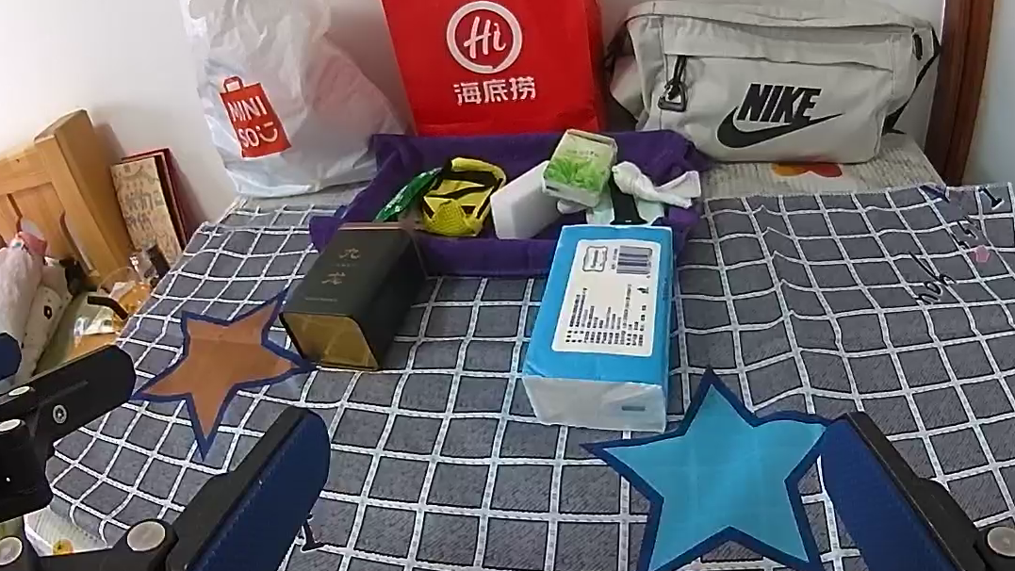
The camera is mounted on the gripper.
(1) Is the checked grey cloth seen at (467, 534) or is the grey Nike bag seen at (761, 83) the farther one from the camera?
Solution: grey Nike bag
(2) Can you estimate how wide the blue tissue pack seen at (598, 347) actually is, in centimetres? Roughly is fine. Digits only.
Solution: 9
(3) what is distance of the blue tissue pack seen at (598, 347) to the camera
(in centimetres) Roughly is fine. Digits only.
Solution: 37
